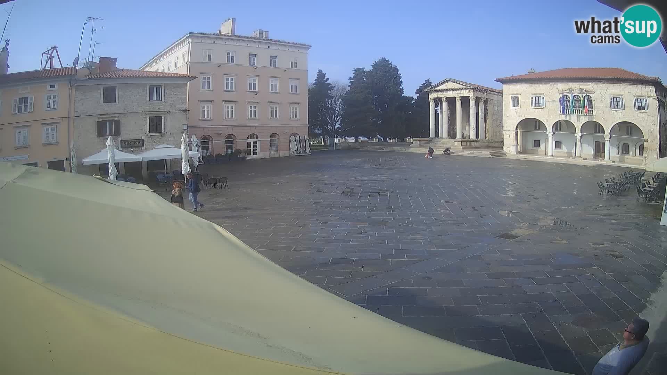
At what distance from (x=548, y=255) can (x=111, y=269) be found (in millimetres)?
6731

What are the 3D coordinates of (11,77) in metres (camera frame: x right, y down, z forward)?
(-2.28, -0.78, 2.79)

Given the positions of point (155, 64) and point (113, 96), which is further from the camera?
point (155, 64)

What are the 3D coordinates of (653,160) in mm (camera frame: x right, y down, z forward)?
(7549, -643, 9320)

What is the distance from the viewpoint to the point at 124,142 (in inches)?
179

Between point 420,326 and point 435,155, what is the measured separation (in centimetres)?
3299

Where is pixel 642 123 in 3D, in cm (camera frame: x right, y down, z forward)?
(768, -159, 981)

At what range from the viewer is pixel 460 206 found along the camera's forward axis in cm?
1163

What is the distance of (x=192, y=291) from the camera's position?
1794 mm

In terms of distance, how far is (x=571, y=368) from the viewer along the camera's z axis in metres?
3.28

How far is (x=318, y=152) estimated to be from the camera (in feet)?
135

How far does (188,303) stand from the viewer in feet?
5.51

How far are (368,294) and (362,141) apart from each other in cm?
4540

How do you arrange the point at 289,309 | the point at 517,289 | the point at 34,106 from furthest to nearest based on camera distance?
the point at 517,289 → the point at 34,106 → the point at 289,309

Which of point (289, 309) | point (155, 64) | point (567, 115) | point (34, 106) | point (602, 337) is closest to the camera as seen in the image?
point (289, 309)

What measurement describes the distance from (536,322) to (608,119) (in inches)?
464

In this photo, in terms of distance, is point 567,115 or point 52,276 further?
point 567,115

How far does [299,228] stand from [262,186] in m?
7.10

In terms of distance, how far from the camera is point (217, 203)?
11.6m

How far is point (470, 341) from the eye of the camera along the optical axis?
372 cm

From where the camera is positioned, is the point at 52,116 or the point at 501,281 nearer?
the point at 52,116

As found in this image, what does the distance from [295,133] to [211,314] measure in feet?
115

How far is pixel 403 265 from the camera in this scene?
6.13m
